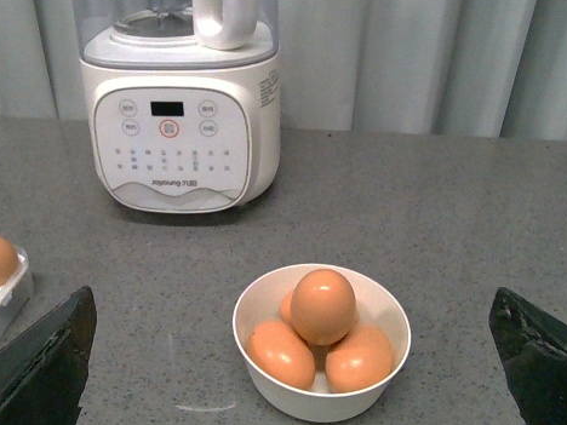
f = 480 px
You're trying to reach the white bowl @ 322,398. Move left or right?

Right

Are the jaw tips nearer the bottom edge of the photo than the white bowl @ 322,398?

No

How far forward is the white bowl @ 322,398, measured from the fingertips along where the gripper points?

Approximately 10.8 centimeters

